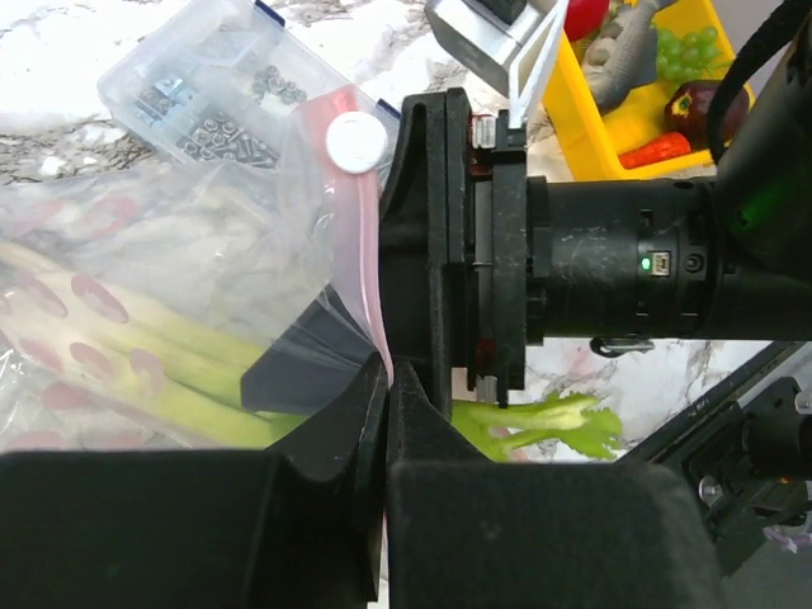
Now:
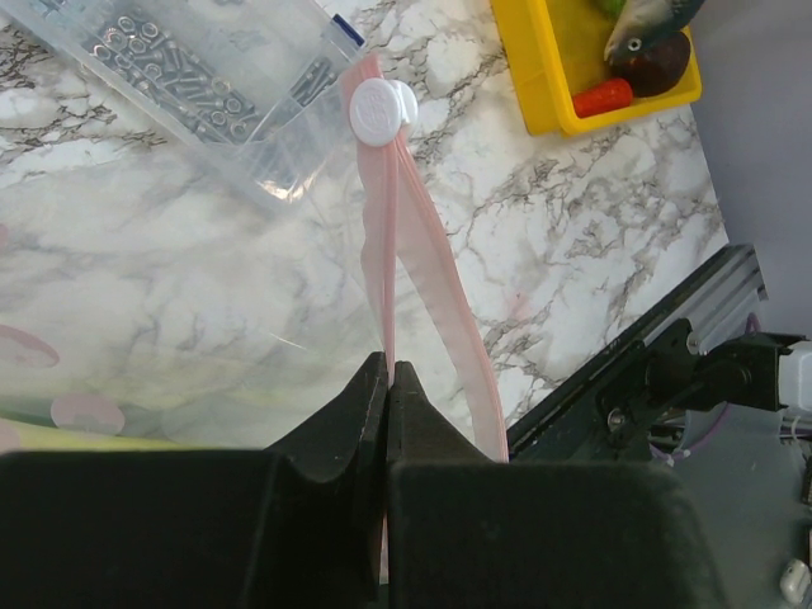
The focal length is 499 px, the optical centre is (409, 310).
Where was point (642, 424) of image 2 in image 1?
[745, 496]
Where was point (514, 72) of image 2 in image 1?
[560, 137]
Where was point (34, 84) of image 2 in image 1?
[139, 175]
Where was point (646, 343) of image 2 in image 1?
[741, 404]
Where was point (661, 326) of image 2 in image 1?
[759, 386]
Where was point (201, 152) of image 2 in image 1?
[265, 221]
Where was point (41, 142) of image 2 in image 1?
[140, 219]
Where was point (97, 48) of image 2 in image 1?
[187, 145]
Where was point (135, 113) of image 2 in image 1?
[213, 193]
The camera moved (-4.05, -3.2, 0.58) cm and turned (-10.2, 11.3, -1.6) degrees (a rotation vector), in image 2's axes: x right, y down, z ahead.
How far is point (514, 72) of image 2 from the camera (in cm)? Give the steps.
In image 1: (560, 137)
Lens distortion: small
Corrected for the turn = (560, 137) rotated by (10.2, -11.3, 1.6) degrees = (471, 43)
Parallax in x = 471 - 514 = -43 px
Pixels from centre = 471 - 409 = 62 px
Depth = (focal length * move right - pixels from centre * move ahead) / parallax = (499 * (-4.05) - 62 * 0.58) / (-43) = (-2020.95 - 35.96) / (-43) = -2056.91 / (-43) = 47.8 cm
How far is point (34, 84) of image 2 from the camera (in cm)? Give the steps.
In image 1: (139, 175)
Lens distortion: small
Corrected for the turn = (139, 175) rotated by (10.2, -11.3, 1.6) degrees = (-28, 33)
Parallax in x = -28 - 34 = -62 px
Pixels from centre = -28 - 409 = -437 px
Depth = (focal length * move right - pixels from centre * move ahead) / parallax = (499 * (-4.05) - (-437) * 0.58) / (-62) = (-2020.95 - (-253.46)) / (-62) = -1767.49 / (-62) = 28.5 cm
